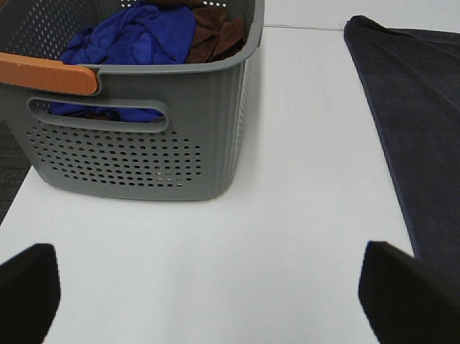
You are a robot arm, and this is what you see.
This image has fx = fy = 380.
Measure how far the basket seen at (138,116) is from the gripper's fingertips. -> 34.1cm
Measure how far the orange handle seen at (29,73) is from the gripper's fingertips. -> 24.4cm
